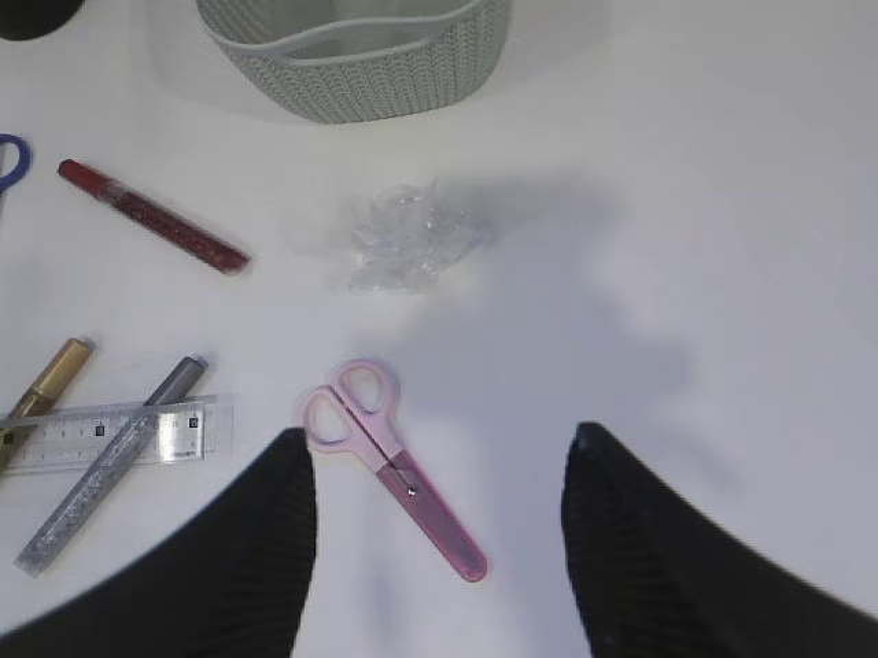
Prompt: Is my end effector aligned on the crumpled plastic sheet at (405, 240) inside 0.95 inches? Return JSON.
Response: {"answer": false}

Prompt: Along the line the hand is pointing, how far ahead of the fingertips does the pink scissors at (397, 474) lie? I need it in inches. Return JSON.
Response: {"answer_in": 6.6}

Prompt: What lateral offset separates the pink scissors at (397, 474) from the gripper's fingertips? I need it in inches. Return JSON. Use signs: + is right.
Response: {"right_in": -0.6}

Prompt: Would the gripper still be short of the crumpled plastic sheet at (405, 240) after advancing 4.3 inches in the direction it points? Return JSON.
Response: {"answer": true}

